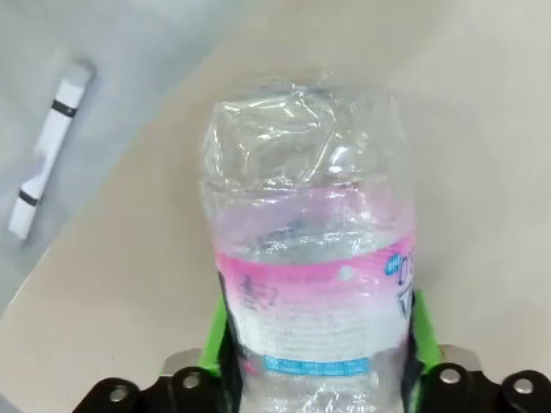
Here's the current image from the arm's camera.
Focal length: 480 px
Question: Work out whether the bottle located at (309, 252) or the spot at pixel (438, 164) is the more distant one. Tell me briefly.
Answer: The spot at pixel (438, 164) is more distant.

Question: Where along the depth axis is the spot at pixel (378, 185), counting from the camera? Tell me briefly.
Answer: The depth is 0.107 metres.

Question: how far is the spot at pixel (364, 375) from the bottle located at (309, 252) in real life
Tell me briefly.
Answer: Best guess: 0.040 metres.

